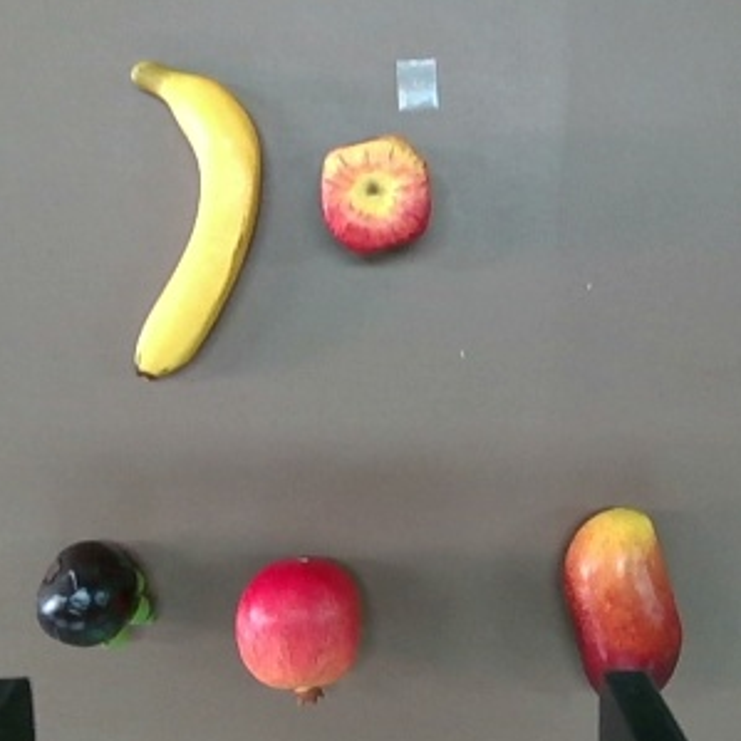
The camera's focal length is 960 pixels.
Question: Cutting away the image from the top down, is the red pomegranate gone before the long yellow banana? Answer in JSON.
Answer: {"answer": "no"}

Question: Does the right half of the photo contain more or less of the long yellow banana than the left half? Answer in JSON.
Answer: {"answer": "less"}

